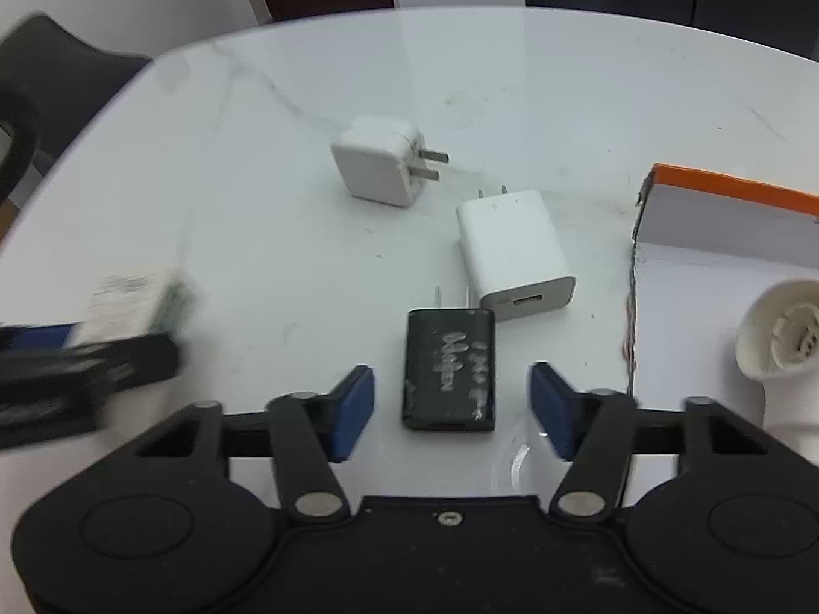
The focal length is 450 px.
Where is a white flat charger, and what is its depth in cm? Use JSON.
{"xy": [514, 245], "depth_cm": 18.7}
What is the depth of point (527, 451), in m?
0.16
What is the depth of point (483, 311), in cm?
17.6
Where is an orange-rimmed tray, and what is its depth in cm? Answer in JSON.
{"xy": [779, 200], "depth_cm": 16.3}
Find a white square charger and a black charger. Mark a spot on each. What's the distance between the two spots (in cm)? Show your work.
White square charger: pixel (381, 167), depth ≈ 21.6 cm
Black charger: pixel (451, 375), depth ≈ 16.1 cm
Offset across the image ≈ 9.5 cm
Depth offset = 21.6 - 16.1 = 5.5 cm
Total distance = √(offset across the image² + depth offset²) = √(9.5² + 5.5²) = 11.0 cm
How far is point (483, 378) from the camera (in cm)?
16.1
